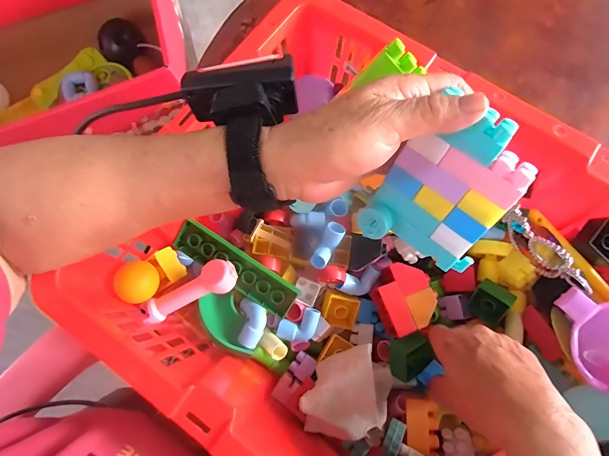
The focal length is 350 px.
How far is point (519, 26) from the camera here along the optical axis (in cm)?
51.3

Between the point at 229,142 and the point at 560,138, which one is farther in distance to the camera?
the point at 560,138

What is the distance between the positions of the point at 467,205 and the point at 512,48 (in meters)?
0.427

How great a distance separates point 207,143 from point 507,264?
291mm

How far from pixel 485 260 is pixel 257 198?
0.258m

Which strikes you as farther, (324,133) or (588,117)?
(588,117)

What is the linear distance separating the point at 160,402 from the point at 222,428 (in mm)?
44

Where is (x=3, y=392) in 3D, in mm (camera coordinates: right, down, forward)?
(-284, 156, 334)

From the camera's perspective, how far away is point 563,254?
0.977 feet

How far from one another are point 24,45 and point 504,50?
76.7cm

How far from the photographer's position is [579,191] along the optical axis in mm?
305

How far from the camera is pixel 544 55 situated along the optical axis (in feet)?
1.640

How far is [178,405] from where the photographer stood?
0.767 feet

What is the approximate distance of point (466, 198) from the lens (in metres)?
0.215

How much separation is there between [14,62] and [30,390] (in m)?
0.572

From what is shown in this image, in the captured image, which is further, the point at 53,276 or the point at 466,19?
the point at 466,19

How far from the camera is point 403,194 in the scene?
0.779 ft

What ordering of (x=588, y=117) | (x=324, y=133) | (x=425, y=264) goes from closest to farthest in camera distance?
(x=324, y=133), (x=425, y=264), (x=588, y=117)

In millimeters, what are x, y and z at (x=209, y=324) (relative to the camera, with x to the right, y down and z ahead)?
(-85, 86, 316)

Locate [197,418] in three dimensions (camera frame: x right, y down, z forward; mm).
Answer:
(-70, 125, 232)

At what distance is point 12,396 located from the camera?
0.334m

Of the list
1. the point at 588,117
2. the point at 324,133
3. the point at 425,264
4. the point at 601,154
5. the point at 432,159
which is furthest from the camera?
the point at 588,117

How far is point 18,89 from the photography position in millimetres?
646
